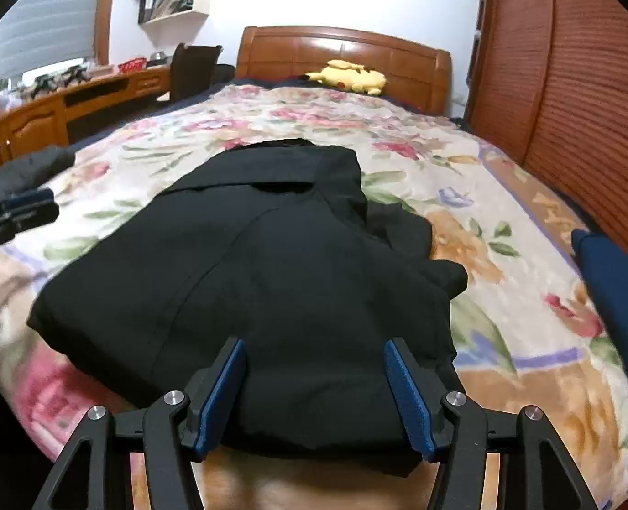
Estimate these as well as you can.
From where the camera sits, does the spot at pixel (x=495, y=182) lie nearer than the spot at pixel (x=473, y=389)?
no
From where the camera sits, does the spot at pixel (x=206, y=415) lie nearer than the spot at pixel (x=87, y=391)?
yes
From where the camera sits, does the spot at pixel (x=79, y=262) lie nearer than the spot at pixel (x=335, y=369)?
no
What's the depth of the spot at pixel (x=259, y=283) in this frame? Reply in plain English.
Maybe 13.2 cm.
